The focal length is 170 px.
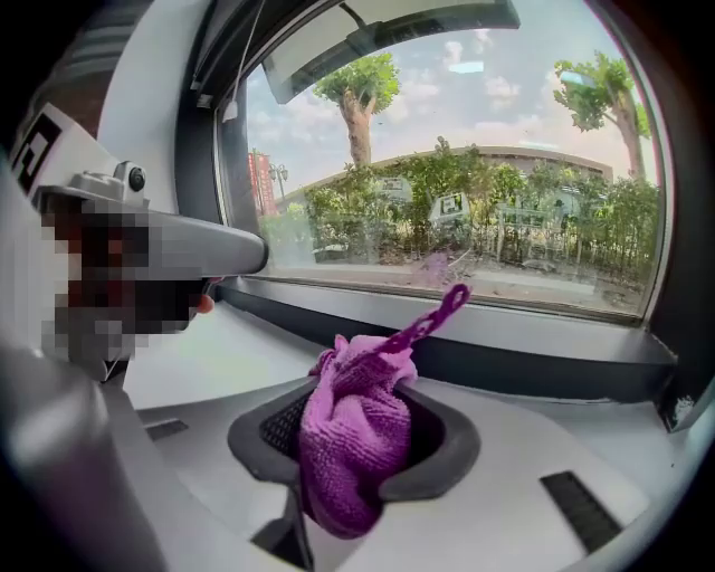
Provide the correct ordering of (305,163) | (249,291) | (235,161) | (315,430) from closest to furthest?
(315,430), (305,163), (249,291), (235,161)

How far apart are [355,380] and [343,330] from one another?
0.098 metres

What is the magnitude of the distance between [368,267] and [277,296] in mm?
150

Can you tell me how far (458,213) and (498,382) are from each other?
17.2cm

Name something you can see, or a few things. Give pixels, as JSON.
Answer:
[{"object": "cloth", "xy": [354, 441]}]

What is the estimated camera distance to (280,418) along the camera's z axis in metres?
0.062

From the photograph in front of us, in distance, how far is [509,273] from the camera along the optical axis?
151 mm

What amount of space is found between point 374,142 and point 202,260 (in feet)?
0.753

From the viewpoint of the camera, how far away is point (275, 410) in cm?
6.0

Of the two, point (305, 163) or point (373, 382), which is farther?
point (305, 163)

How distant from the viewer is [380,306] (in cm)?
18.7

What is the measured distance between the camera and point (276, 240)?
35.0cm

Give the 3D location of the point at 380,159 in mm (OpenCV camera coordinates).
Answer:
(28, -168, 181)

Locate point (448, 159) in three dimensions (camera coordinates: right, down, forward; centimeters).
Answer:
(9.9, -14.6, 14.4)

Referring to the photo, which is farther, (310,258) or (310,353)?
(310,258)

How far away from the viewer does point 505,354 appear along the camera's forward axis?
0.099 metres

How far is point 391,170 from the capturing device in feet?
0.592

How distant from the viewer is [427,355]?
136mm
